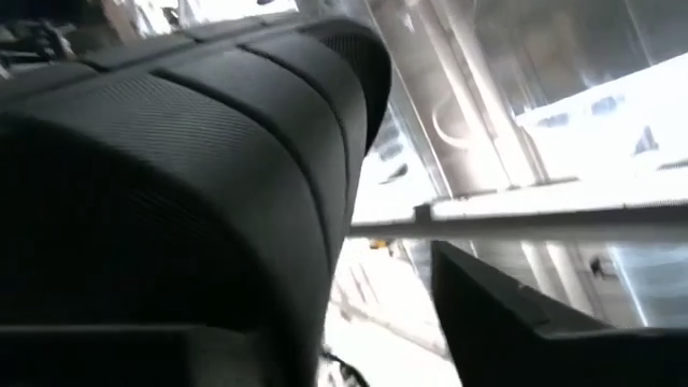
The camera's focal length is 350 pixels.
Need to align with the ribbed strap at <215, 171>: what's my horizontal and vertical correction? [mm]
38 millimetres left, 35 millimetres up.

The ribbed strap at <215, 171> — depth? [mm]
Around 74 millimetres.

